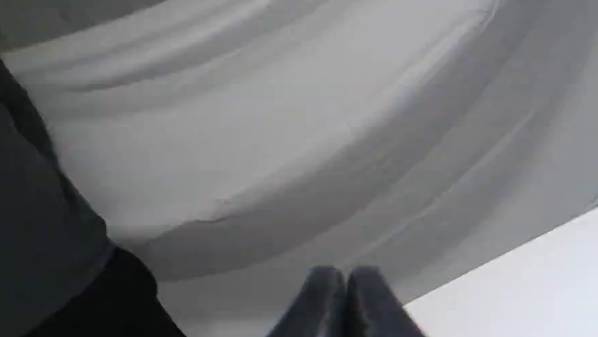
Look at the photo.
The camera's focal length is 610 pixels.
camera-to-point at column 303, row 175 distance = 64 cm
the point at column 261, row 55 depth value = 67 cm
the point at column 332, row 153 range from camera = 63 cm
the point at column 231, row 241 range from camera = 68 cm
the point at column 307, row 195 distance from viewpoint = 65 cm
the point at column 441, row 162 to the point at column 261, row 55 straight line = 22 cm
range to the point at column 498, row 136 = 64 cm
